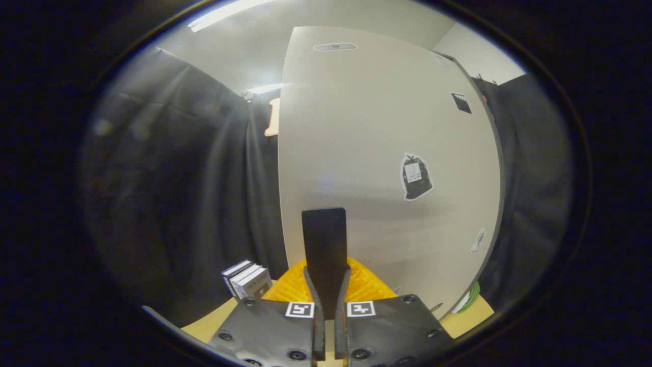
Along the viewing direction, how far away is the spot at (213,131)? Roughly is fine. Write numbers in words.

six hundred forty-two millimetres

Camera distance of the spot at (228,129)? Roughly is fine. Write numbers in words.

seven hundred thirty-three millimetres

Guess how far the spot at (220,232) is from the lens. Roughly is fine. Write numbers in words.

six hundred seventy-five millimetres

